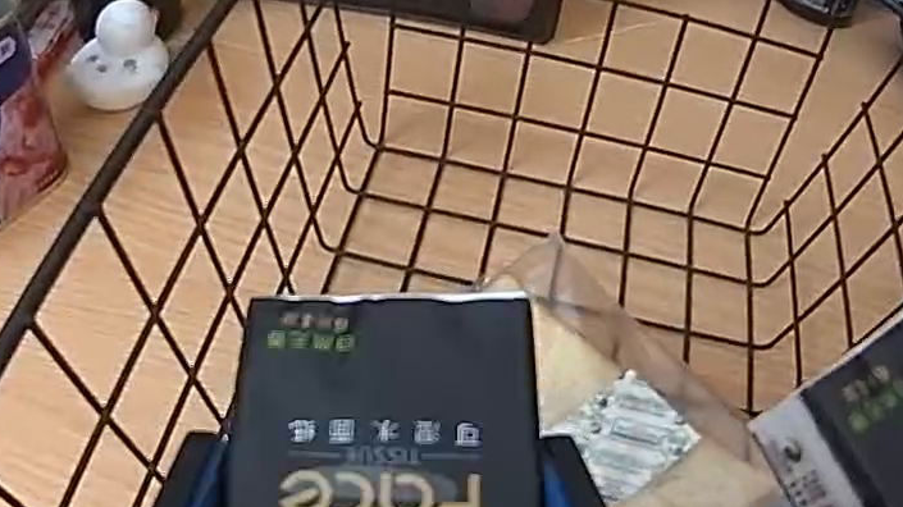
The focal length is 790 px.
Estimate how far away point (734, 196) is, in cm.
31.8
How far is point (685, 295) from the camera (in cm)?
28.6
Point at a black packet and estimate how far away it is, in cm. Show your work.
Location: (383, 482)
Endpoints: (226, 489), (541, 489)
Span in pixels = 541 - 226 = 315 px
Actual span ~ 4.4 cm
Depth = focal length * actual span / span in pixels = 790 * 4.4 / 315 = 11.0 cm
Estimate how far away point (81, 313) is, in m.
0.273
